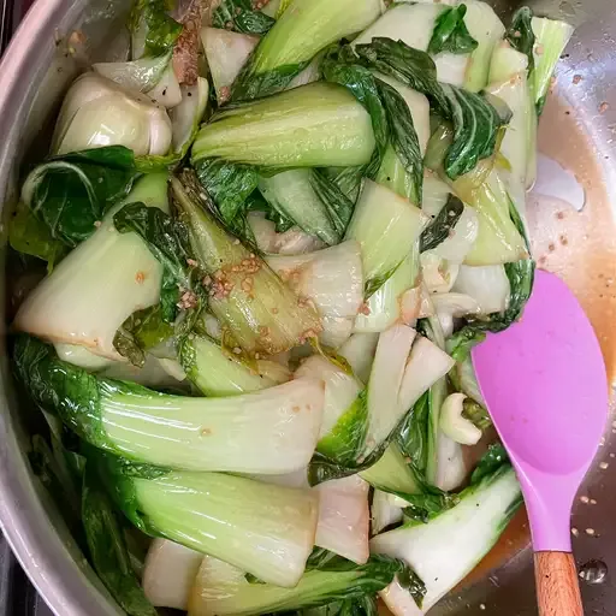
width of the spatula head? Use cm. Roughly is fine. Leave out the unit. 5
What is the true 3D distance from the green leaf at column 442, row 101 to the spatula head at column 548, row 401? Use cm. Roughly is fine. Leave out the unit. 13
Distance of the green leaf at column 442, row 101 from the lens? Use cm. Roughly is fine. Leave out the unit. 38
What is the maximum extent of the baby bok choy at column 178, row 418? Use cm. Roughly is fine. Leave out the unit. 9
